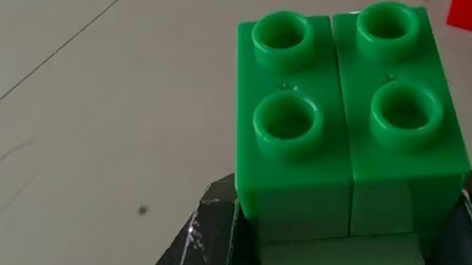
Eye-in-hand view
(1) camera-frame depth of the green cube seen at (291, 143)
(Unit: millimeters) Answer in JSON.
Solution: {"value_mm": 70}
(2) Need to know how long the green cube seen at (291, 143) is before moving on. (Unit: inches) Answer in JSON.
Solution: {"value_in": 1.5}
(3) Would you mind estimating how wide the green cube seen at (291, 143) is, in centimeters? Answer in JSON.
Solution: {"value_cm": 1.7}
